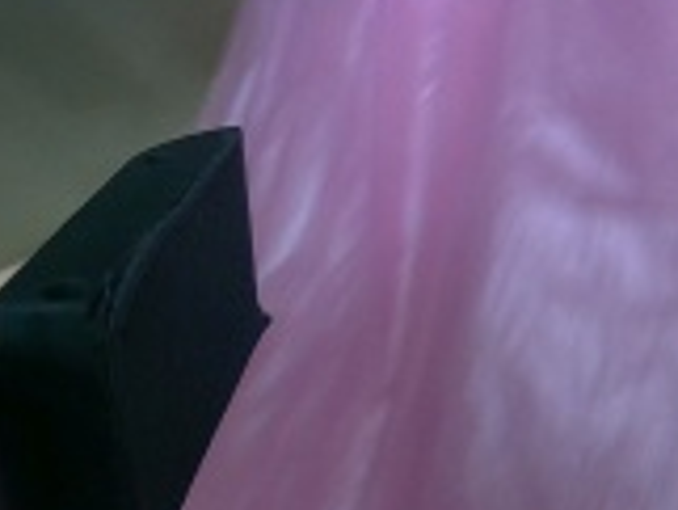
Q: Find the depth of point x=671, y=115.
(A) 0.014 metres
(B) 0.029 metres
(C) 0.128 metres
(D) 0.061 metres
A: (C)
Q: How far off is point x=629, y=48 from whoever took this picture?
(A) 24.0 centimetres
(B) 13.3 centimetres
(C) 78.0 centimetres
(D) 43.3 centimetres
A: (B)
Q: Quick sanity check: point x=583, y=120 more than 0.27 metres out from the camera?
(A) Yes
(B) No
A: (B)
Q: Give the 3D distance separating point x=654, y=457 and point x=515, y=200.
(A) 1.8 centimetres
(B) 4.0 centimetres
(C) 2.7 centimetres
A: (B)
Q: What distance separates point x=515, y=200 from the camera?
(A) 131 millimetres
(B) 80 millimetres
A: (A)
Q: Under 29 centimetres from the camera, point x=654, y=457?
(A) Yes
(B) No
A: (A)
